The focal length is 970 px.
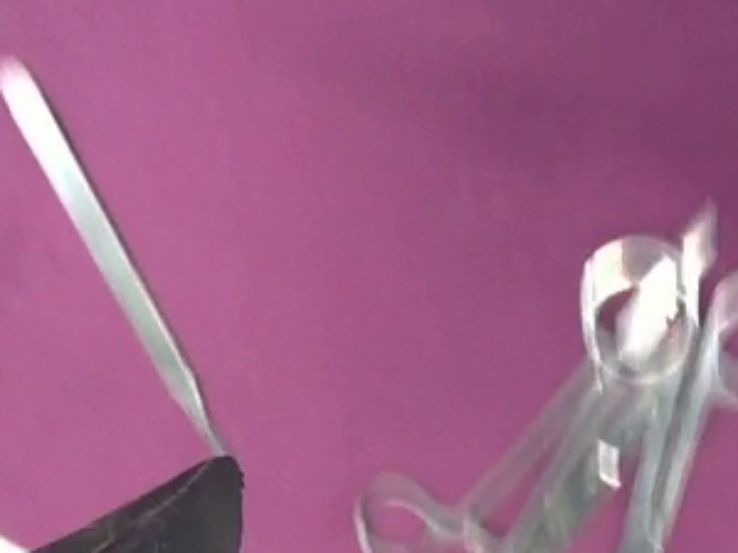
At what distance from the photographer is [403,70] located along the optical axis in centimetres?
22.3

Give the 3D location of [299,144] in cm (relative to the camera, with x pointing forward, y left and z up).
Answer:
(24.3, 1.6, 3.1)

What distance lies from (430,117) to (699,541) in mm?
127

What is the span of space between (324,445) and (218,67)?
106 millimetres

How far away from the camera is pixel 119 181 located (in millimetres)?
271

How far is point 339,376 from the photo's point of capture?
0.267m

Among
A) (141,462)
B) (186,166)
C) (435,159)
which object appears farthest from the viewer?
(141,462)

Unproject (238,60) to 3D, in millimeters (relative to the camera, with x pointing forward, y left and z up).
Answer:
(241, 30, 50)

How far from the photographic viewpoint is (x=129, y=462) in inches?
12.45

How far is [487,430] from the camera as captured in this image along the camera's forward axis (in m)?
0.253

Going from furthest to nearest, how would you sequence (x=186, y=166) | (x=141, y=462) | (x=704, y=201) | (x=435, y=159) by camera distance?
(x=141, y=462) > (x=186, y=166) > (x=435, y=159) > (x=704, y=201)

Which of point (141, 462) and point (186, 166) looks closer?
point (186, 166)

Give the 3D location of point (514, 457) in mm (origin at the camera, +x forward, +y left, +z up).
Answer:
(253, -39, -48)

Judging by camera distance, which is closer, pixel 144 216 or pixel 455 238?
pixel 455 238

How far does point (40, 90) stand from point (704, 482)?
19.8cm

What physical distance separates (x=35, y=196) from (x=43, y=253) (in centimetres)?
1.8

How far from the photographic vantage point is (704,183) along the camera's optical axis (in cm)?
20.3

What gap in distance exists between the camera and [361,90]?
0.230 m

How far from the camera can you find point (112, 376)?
30.3 cm

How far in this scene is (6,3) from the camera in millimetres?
263

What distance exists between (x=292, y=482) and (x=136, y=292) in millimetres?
70

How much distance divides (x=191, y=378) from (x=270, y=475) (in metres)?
0.037

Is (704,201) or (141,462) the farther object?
(141,462)
